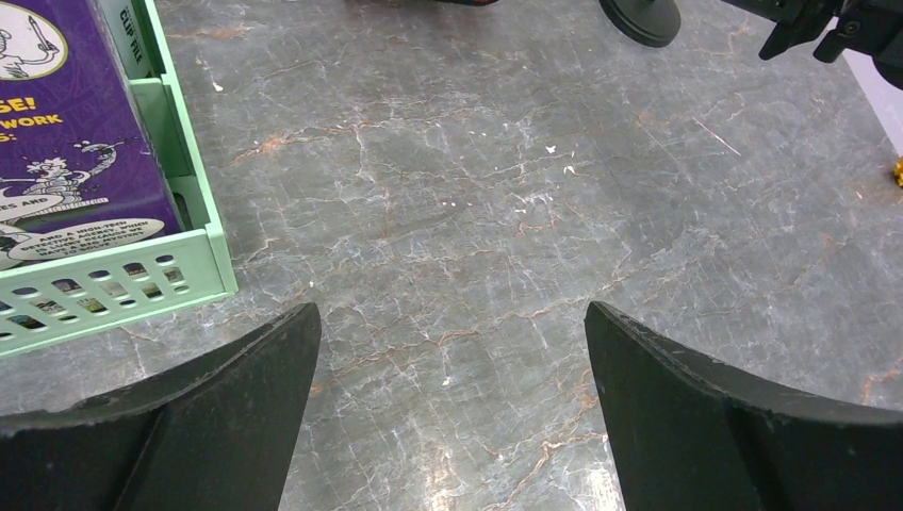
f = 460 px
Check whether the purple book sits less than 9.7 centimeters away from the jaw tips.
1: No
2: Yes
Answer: 1: No
